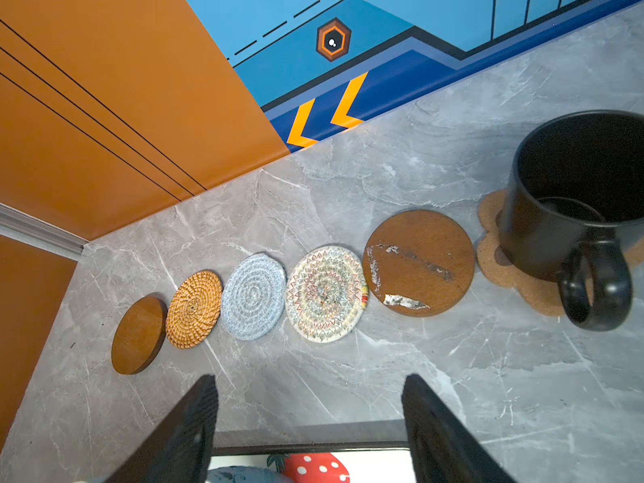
how much further does the gripper need to advance to be level with the black cup
(Unit: centimeters) Leave out the unit. Answer: 13.8
how much further does the gripper need to advance to be level with the wooden disc at (417,255)
(Unit: centimeters) Leave out the unit. Answer: 17.8
In the image from the wrist camera, what shift lines the gripper up on the black cup? (Unit: centimeters) Answer: 22.2 to the right / 3.3 up
teleop check: sideways distance from claw to the wooden disc at (417,255)? (Unit: centimeters) Answer: 11.1 to the right
